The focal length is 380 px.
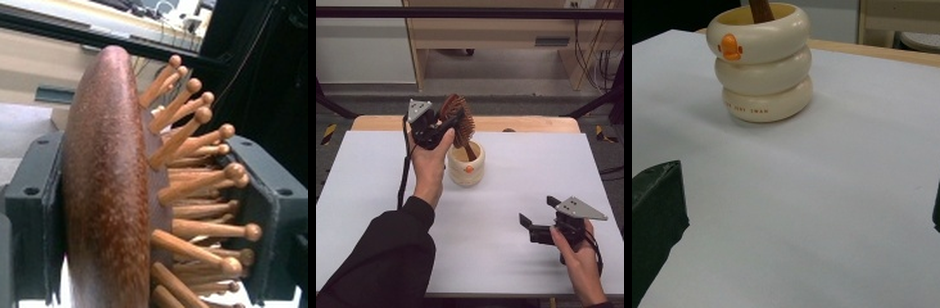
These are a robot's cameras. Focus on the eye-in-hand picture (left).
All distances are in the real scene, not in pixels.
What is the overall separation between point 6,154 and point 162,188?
1657 mm

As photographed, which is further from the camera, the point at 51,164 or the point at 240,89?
the point at 240,89

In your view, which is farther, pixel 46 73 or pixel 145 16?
pixel 145 16

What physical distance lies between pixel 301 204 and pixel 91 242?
4.4 centimetres

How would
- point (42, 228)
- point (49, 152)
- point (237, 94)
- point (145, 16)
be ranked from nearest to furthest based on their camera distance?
1. point (42, 228)
2. point (49, 152)
3. point (237, 94)
4. point (145, 16)

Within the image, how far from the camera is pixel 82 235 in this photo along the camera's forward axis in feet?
0.24

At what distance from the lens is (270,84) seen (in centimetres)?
139.9

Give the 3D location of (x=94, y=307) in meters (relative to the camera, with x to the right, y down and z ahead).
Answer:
(-0.011, 0.029, 0.071)

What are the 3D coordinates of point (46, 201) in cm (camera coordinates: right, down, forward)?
(-2.3, 1.0, 7.8)

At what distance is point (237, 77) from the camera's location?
1327 millimetres

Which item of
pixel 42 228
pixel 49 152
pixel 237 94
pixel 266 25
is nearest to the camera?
pixel 42 228

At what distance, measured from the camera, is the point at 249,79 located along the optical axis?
135.6 centimetres

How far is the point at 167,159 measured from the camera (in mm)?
96

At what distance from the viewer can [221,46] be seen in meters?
1.32

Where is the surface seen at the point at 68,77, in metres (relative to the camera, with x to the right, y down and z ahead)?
(-0.325, -0.291, 1.402)

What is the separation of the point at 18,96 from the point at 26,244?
1381mm

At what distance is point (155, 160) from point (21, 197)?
0.113 ft

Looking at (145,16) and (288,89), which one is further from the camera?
(145,16)

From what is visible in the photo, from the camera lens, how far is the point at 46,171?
0.282 feet

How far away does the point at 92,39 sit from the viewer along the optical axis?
102.8cm

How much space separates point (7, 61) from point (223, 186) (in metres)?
1.31

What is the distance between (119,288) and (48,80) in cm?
139.0

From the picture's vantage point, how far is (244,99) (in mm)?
1394
